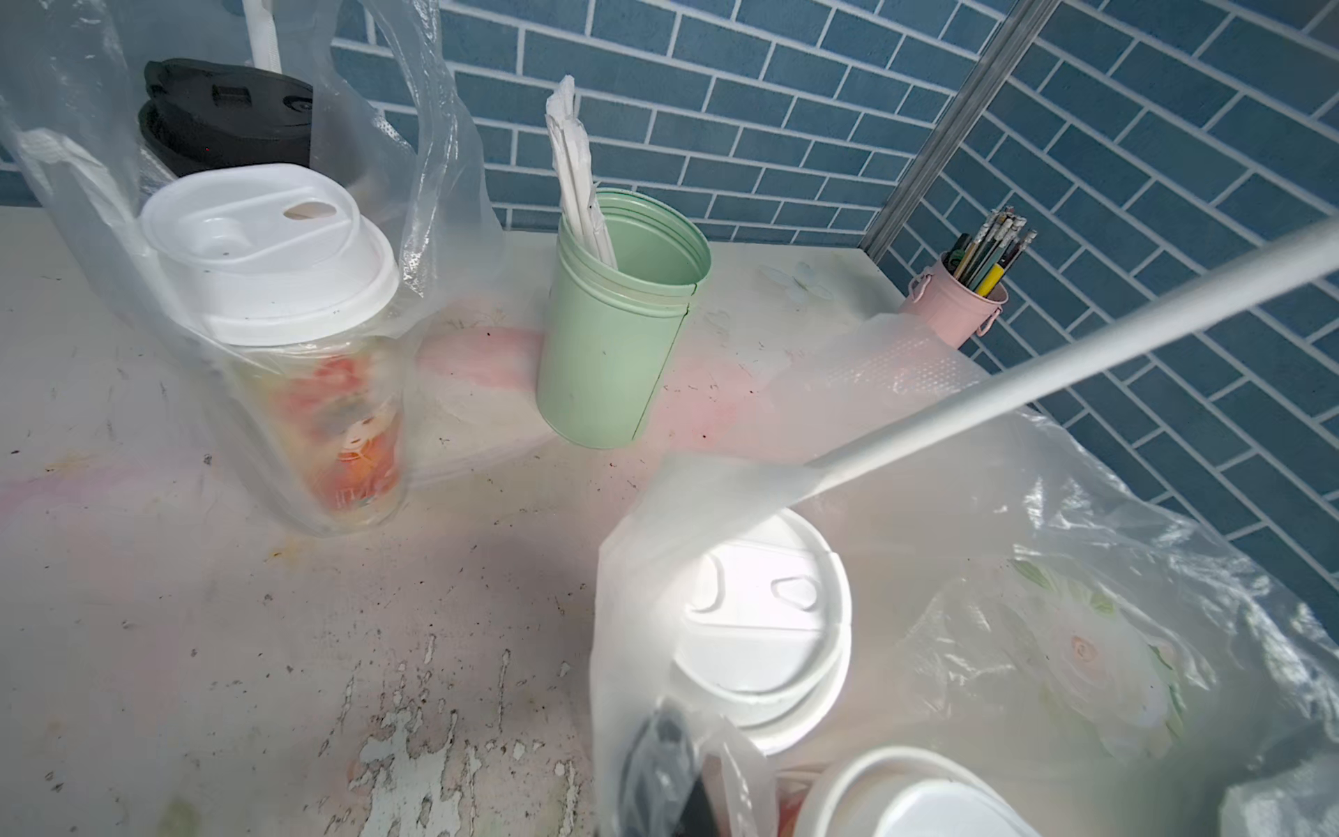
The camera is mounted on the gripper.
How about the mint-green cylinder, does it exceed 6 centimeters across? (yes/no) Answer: yes
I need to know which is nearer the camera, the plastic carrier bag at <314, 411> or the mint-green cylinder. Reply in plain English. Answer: Of the plastic carrier bag at <314, 411> and the mint-green cylinder, the camera is closer to the plastic carrier bag.
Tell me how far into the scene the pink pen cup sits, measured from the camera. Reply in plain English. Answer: Seen from the camera, the pink pen cup lies at a depth of 57.2 centimeters.
